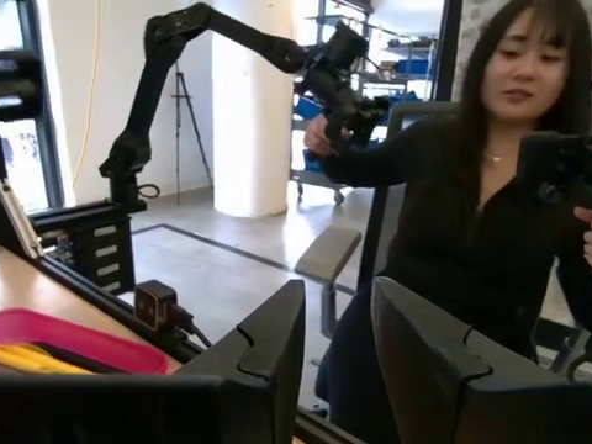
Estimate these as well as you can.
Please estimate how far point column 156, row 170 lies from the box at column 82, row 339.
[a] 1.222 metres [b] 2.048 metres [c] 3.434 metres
c
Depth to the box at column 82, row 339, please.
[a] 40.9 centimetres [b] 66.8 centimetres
a
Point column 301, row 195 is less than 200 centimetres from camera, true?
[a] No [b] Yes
a
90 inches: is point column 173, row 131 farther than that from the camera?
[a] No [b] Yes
b
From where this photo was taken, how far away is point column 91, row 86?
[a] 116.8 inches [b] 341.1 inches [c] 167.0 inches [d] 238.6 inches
a
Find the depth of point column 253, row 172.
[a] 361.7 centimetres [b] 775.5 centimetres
a
